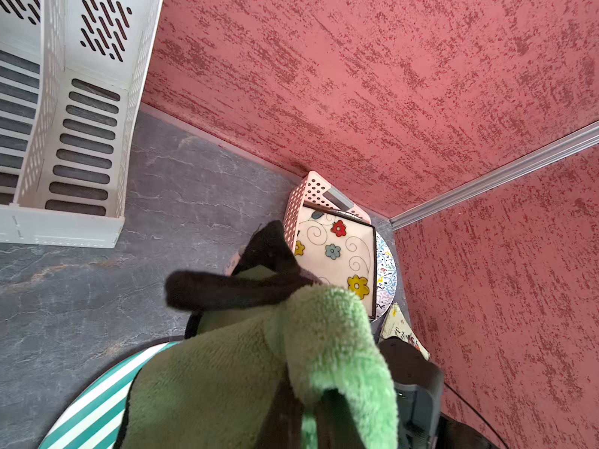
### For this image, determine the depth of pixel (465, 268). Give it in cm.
71.7 cm

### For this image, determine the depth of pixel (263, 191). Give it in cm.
55.5 cm

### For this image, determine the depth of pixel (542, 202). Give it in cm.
61.3 cm

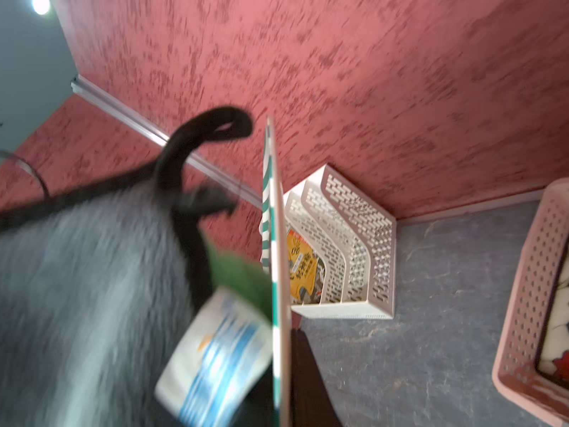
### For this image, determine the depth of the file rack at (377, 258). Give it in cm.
60.2 cm

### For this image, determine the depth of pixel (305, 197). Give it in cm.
64.0 cm

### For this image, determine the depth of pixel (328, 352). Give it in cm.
67.8 cm

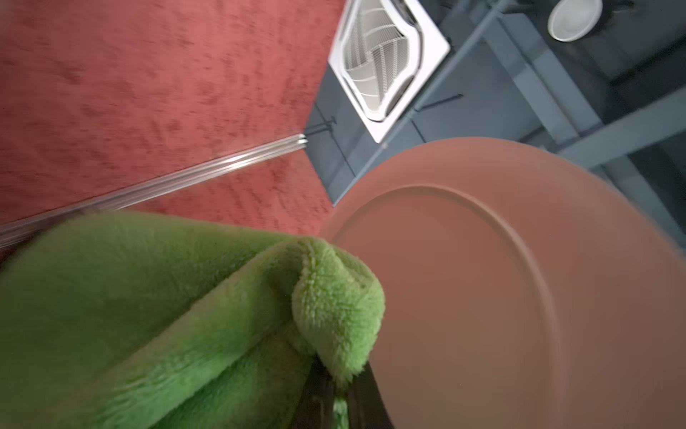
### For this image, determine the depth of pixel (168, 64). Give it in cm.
41.0 cm

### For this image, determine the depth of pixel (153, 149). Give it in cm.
56.5 cm

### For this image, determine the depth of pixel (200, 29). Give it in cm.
38.9 cm

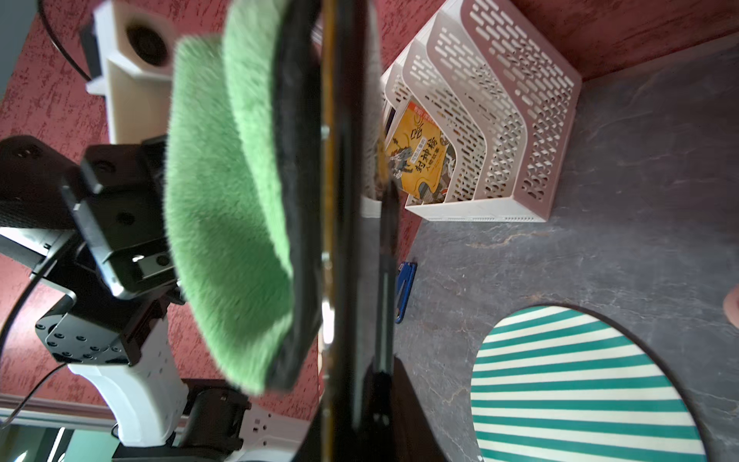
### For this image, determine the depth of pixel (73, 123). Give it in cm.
54.8 cm

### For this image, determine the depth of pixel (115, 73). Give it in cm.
14.1 cm

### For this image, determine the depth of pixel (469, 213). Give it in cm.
54.3 cm

